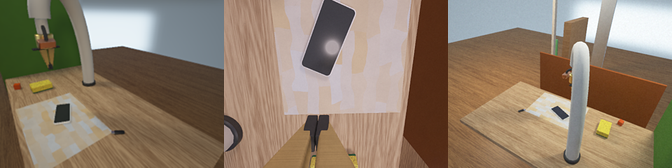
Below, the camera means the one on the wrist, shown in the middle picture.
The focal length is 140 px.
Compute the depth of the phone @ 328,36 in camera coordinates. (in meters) 0.274 m.
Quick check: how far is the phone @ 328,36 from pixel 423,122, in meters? approx 0.779 m
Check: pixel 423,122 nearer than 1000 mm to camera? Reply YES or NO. YES
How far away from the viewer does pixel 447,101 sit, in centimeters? Somewhere near 62.6 cm.
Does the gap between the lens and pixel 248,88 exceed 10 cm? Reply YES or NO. YES
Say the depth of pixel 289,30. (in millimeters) Estimated at 278 mm.
